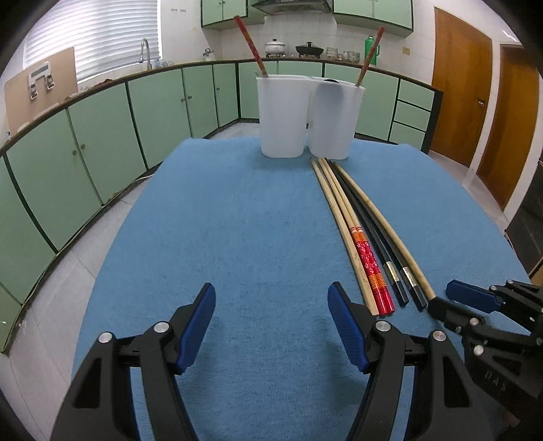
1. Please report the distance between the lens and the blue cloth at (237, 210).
Around 21.4 centimetres.
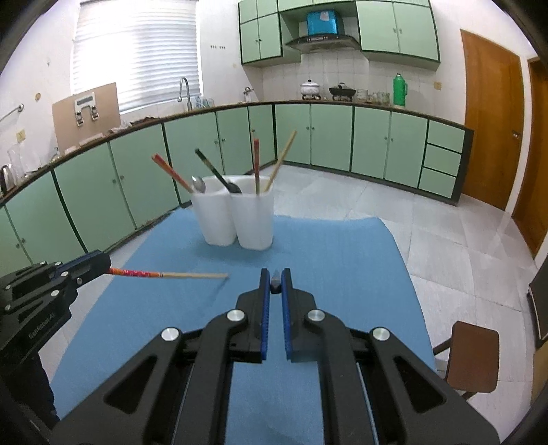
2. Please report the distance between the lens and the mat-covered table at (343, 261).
Around 36.6 centimetres.
